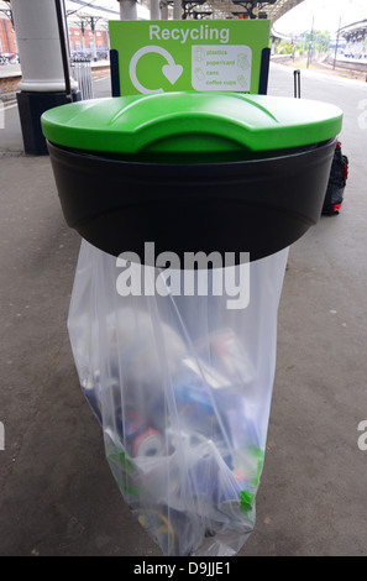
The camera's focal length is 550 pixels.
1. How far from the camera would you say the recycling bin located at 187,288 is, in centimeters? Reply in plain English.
The recycling bin located at 187,288 is at a depth of 116.5 centimeters.
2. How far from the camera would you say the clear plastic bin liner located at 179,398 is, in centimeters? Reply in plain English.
The clear plastic bin liner located at 179,398 is at a depth of 122.3 centimeters.
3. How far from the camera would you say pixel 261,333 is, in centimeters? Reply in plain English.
Pixel 261,333 is at a depth of 125.2 centimeters.
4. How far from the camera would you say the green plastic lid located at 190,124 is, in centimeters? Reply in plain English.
The green plastic lid located at 190,124 is at a depth of 87.3 centimeters.
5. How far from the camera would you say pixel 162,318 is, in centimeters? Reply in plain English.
Pixel 162,318 is at a depth of 118.3 centimeters.
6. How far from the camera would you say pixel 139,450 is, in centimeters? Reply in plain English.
Pixel 139,450 is at a depth of 127.7 centimeters.
